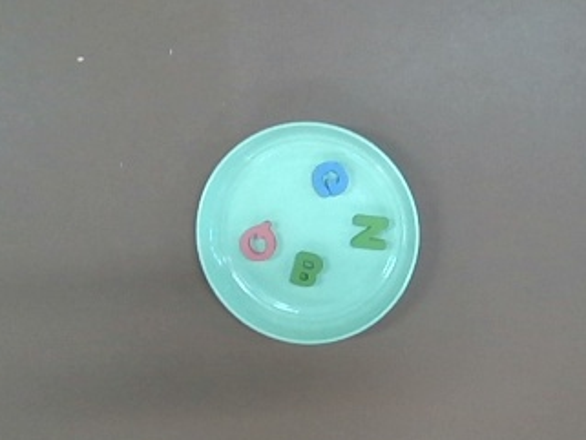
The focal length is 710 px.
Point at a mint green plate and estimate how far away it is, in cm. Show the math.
Pixel: (307, 223)
Endpoints: (308, 123), (308, 344)
Apparent span = 344 − 123 = 221 px
Real span ≈ 19.8 cm
Depth = focal length × real span / apparent span = 710 × 19.8 / 221 = 63.6 cm
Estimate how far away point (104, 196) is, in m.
0.649
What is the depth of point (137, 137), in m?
0.638
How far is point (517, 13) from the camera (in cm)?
60.7
